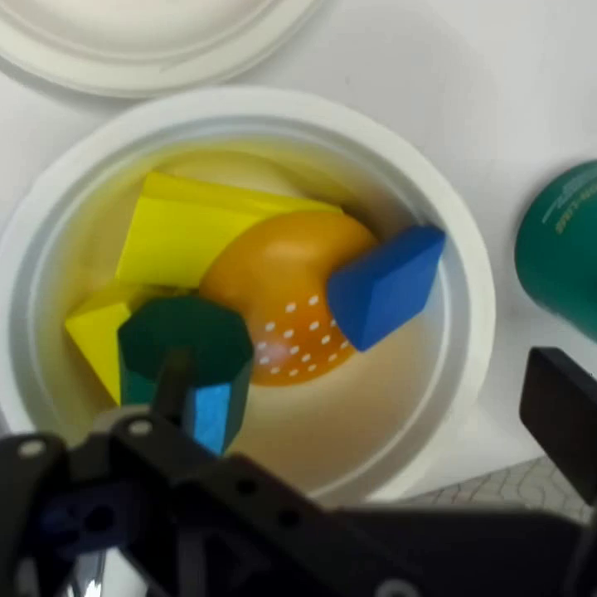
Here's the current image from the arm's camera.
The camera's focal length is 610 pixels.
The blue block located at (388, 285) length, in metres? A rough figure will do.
0.04
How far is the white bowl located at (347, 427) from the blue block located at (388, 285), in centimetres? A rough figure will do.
6
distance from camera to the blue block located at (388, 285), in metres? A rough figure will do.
0.18
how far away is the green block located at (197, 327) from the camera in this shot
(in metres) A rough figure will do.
0.18
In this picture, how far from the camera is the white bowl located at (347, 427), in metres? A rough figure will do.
0.22
